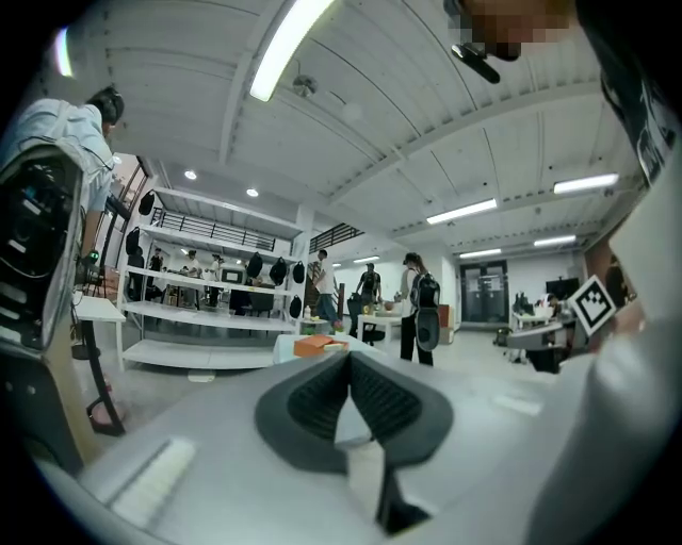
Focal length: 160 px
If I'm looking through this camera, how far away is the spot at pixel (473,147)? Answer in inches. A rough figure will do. 57 inches.
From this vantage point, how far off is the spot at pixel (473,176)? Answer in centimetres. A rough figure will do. 192 centimetres.
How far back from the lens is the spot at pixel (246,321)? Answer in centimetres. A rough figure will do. 165 centimetres.
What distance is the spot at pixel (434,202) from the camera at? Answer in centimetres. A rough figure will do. 281 centimetres.
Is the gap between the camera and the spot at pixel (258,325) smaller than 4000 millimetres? Yes.
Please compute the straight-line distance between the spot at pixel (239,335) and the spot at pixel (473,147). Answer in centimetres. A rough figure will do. 421 centimetres.
